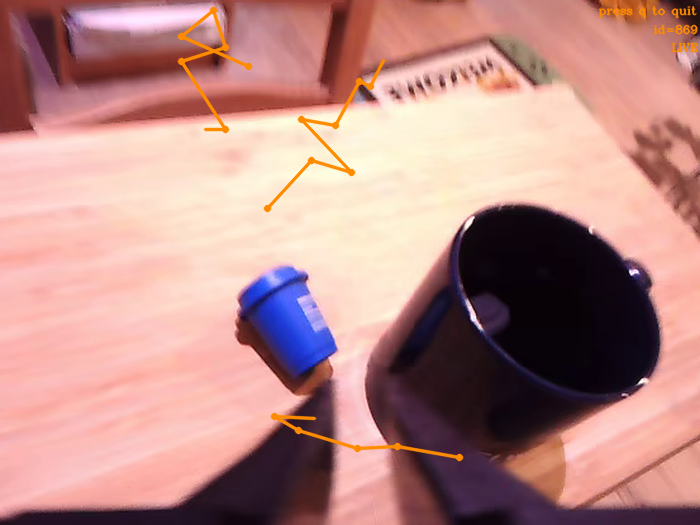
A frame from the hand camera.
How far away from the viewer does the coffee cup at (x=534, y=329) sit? 26.2 centimeters.
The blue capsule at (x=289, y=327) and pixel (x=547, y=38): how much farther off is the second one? 178.9 centimeters.
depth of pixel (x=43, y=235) 26.5 centimeters.
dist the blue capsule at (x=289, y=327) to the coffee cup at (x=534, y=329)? 11.2 centimeters.
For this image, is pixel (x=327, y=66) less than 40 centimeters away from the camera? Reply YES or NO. NO.
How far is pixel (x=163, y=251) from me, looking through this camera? 27.8 centimeters.
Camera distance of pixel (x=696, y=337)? 35.0 centimeters.
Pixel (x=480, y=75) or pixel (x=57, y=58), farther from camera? Pixel (x=480, y=75).
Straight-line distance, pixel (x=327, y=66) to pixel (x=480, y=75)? 132.7 centimeters.
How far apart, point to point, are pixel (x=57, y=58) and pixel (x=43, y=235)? 115.3 centimeters.
